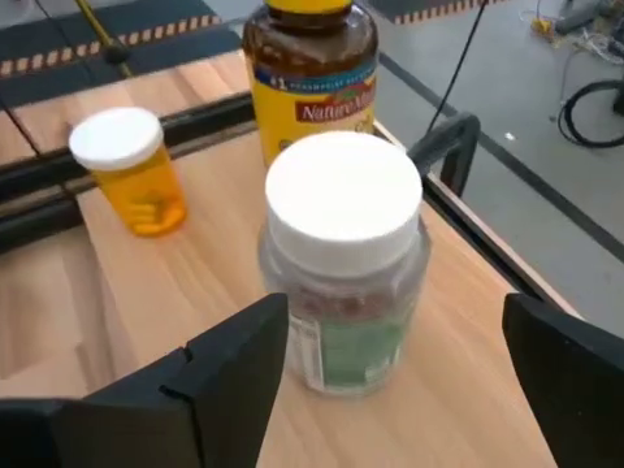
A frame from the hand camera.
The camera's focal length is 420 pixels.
Looking at the image, how far left or right of the fingertips is the small orange vial near column 134, row 169? I need it in centimeters. Use signs: + is right.
-13.0
Which direction, left or right, aligns the end effector with the amber yellow-capped bottle near column 310, row 72?
left
How far is the amber yellow-capped bottle near column 310, row 72 beyond where the jaws currently end, along the gripper axis? I need it in centimeters.
12.5
Robot self-check: advance 20cm in gripper direction; still short of the small orange vial near column 134, row 169? True or false?
False.
